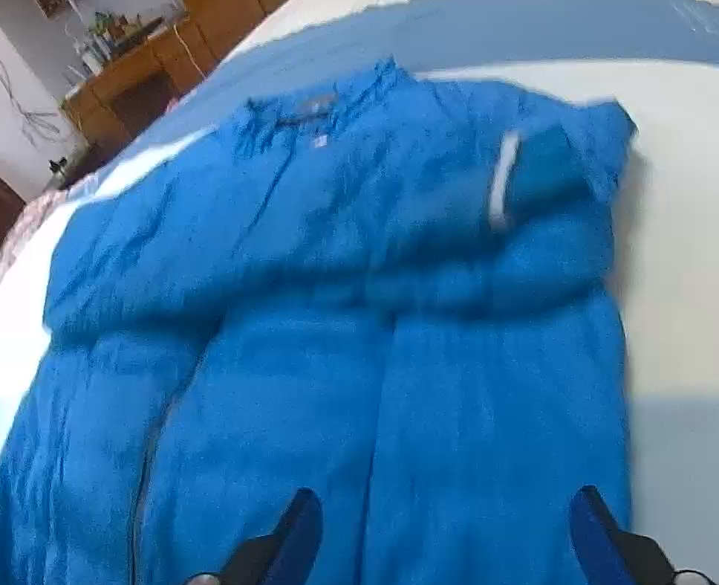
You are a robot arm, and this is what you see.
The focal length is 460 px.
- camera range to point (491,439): 16 cm
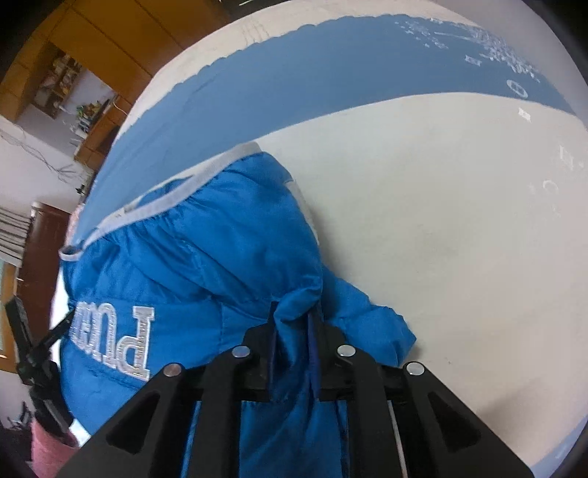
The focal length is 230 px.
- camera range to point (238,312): 12 cm
